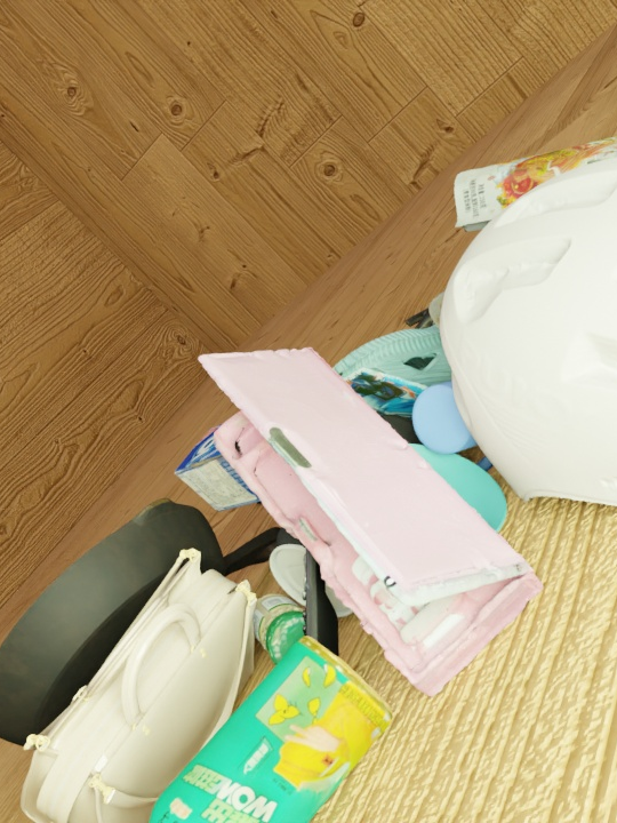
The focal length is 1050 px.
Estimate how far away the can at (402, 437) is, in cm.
77.2
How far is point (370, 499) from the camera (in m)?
0.545
